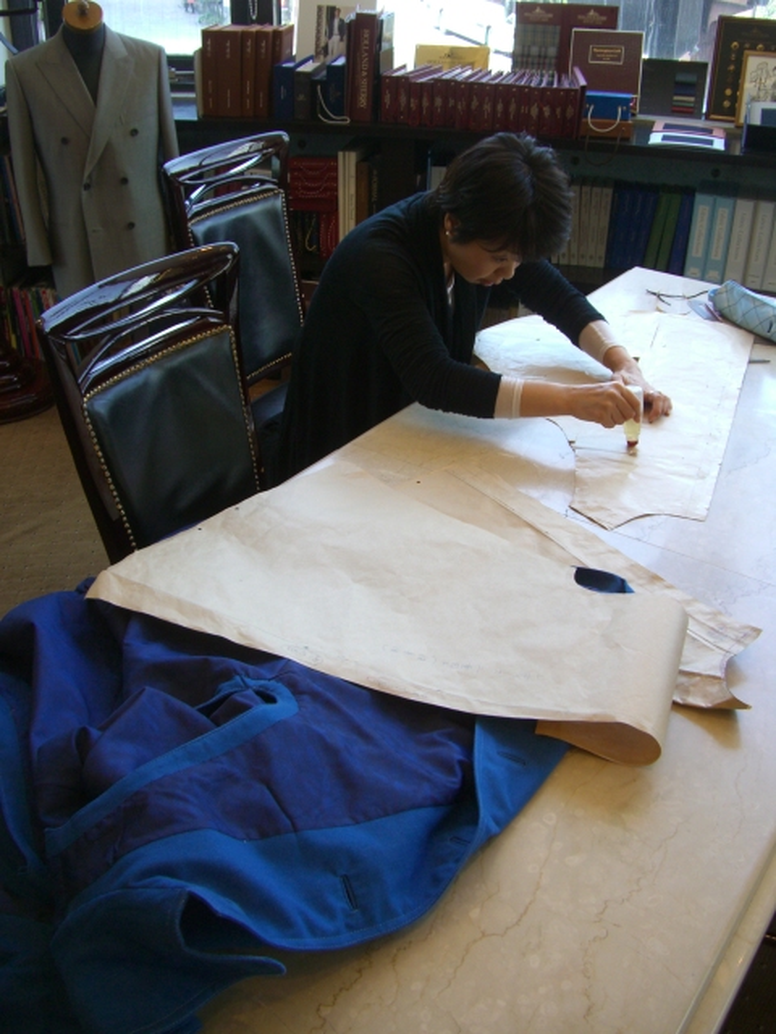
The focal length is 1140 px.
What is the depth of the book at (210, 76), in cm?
349.9
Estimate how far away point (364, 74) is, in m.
3.405
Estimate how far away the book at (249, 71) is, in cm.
348.6
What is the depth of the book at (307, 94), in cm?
350.7
